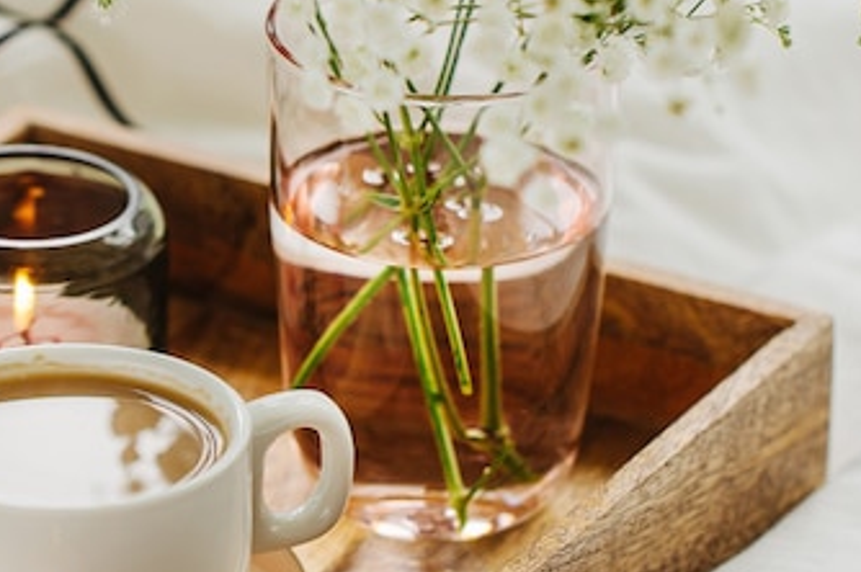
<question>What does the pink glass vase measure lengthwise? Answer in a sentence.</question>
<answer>Measured along its longest side, the pink glass vase is about 0.142 m.</answer>
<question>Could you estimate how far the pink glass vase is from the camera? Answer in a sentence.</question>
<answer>The camera sees the pink glass vase at a depth of 0.964 m.</answer>
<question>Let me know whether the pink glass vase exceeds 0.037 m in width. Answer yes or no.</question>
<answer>yes</answer>
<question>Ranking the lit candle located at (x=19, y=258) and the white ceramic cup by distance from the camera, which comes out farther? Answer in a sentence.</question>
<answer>Ranking the lit candle located at (x=19, y=258) and the white ceramic cup by depth, the farther comes out as the lit candle.</answer>
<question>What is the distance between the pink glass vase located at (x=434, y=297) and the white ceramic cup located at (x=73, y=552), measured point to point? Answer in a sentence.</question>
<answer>The segment joining the pink glass vase located at (x=434, y=297) and the white ceramic cup located at (x=73, y=552) has a length of 0.149 m.</answer>
